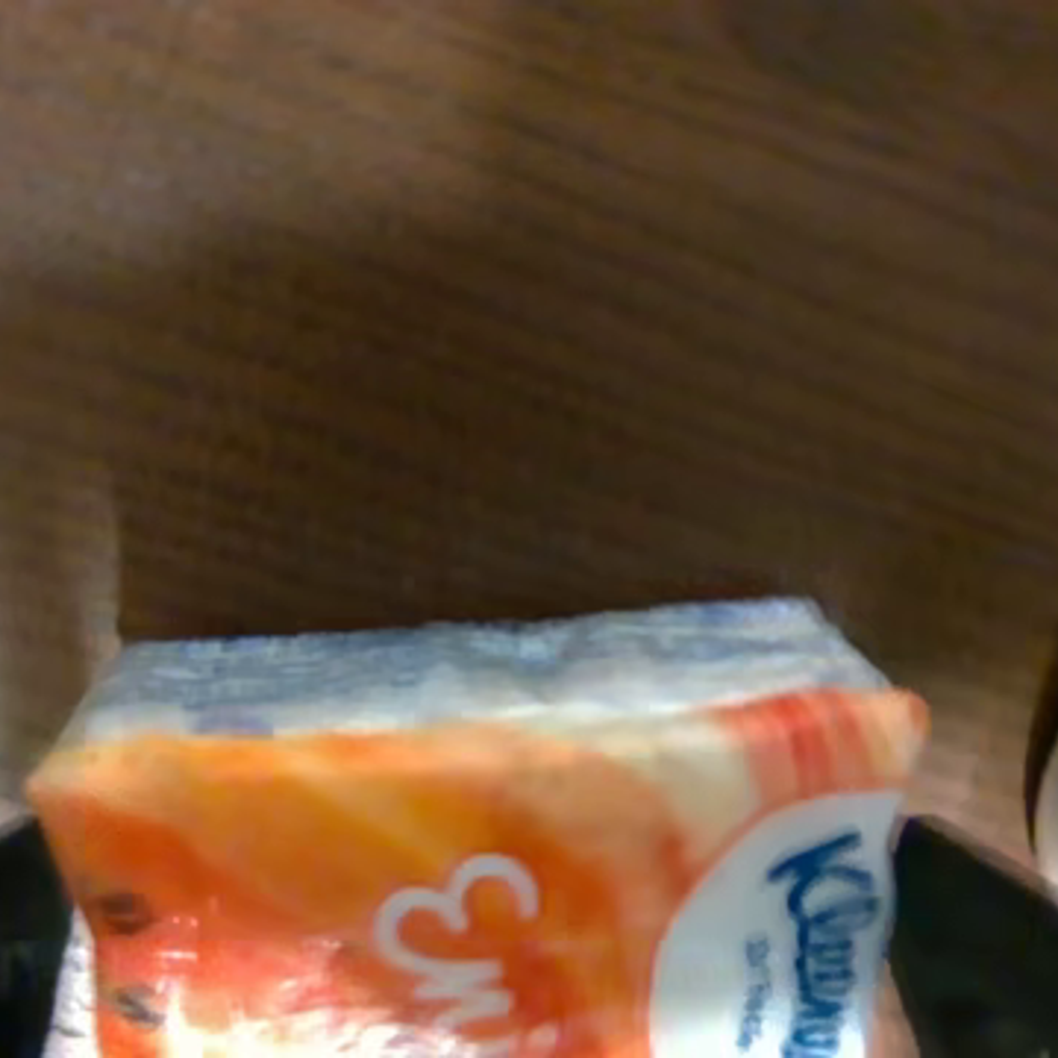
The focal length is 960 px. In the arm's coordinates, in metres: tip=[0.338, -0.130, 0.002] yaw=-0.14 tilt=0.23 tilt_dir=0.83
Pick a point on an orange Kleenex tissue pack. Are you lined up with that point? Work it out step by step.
Orange Kleenex tissue pack: pixel (451, 839)
Going straight down, the gripper lands at: (458, 867)
Error right in the image ≈ -0.003 m
Error up in the image ≈ 0.016 m
Image right, in the arm's axes = (cos(yaw), sin(yaw)) = (cos(-0.14), sin(-0.14)) = (0.990, -0.140)
Image up, in the arm's axes = (-sin(yaw), cos(yaw)) = (0.140, 0.990)
Move = error right × image right + error up × image up = -0.003 × (0.990, -0.140) + 0.016 × (0.140, 0.990) = (-0.001, 0.016) m
New position = tip + move = (0.338, -0.130) + (-0.001, 0.016) = (0.337, -0.114) m
Length of the move = √((-0.001)² + 0.016²) = 0.016 m
Lined up (within 0.02 m)? 0.016 < 0.02, so yes
